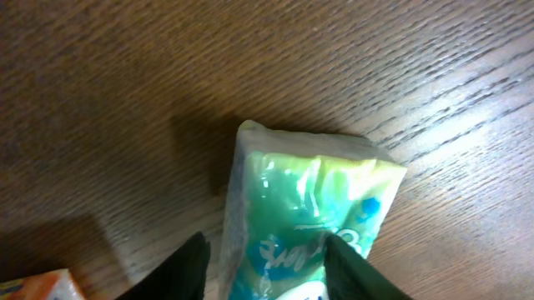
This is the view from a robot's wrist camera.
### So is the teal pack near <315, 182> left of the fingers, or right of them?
For the teal pack near <315, 182>, it's right.

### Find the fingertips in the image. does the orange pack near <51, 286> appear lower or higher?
In the image, the orange pack near <51, 286> appears lower than the fingertips.

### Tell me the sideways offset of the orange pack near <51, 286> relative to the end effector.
About 8.2 cm to the left.

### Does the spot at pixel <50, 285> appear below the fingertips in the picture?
Yes.

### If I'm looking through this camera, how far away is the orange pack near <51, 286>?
The camera is 10.3 cm from the orange pack near <51, 286>.

